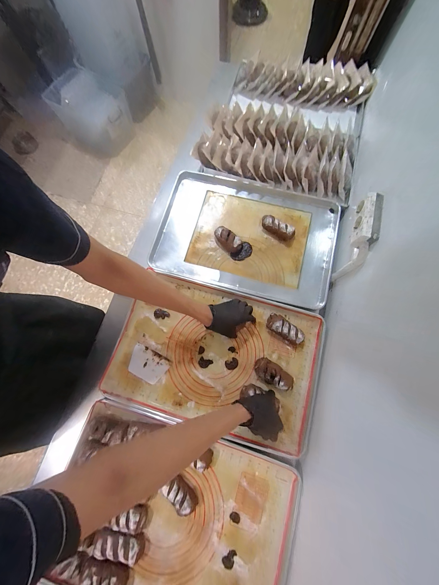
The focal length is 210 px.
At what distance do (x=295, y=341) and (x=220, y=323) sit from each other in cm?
23.8

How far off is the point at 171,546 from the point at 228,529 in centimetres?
14.4

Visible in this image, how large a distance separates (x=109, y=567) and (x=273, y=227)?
39.43 inches

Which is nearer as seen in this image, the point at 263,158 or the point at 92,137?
the point at 263,158

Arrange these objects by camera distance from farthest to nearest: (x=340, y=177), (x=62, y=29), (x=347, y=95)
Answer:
1. (x=62, y=29)
2. (x=347, y=95)
3. (x=340, y=177)

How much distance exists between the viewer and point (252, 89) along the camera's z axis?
876 mm

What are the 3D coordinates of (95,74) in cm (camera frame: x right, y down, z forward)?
(-84.9, -148.7, 145.5)

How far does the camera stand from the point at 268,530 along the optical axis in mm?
520

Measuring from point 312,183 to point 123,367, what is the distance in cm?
87.9

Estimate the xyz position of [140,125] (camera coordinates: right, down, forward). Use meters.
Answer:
(-0.637, -1.351, 1.727)

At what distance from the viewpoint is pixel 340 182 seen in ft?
2.40

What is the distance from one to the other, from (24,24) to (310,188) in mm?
2111

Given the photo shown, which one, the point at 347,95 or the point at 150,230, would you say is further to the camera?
the point at 150,230

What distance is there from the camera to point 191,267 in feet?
2.38

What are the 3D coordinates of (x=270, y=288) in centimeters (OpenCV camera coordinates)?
(16.8, -1.5, 70.6)

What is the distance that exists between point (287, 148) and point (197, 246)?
45.1cm

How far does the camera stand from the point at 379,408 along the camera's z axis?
1.990 feet

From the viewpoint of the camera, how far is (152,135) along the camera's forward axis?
5.700ft

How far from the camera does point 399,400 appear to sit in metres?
0.58

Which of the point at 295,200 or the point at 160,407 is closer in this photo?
the point at 160,407

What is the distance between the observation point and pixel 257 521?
533 mm

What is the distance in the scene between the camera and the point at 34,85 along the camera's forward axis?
1.47 m

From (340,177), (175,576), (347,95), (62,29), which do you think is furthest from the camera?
(62,29)
